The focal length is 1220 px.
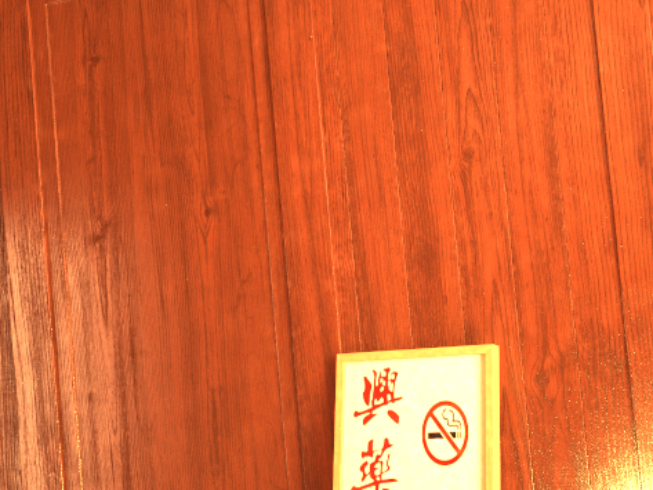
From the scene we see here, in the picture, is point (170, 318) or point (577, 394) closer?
point (577, 394)

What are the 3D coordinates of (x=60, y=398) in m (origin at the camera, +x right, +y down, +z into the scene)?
(-0.67, 0.39, 3.27)

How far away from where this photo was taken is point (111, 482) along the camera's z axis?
127 inches

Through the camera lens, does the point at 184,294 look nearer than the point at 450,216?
No

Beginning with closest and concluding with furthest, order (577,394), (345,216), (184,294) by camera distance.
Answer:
1. (577,394)
2. (345,216)
3. (184,294)

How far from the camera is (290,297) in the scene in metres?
2.98

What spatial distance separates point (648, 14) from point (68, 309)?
1.65m

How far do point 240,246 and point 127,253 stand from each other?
1.06ft

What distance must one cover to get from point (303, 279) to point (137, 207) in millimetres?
500

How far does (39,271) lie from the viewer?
3.28m

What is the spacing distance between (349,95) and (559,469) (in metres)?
1.00

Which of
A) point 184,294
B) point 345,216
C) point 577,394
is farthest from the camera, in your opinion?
point 184,294

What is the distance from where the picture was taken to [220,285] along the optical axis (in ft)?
10.1

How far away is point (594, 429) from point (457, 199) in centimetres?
60

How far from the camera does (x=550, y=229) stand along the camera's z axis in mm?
2708

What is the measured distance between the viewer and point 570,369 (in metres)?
2.70

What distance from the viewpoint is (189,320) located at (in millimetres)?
3114

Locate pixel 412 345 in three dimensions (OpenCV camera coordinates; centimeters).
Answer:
(20, 23, 286)

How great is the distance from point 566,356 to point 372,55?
84 centimetres

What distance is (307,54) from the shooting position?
2944 millimetres

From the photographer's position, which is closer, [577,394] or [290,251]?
[577,394]

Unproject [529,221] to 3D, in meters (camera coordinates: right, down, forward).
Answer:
(0.46, -0.05, 2.73)

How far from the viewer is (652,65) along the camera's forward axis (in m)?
2.59
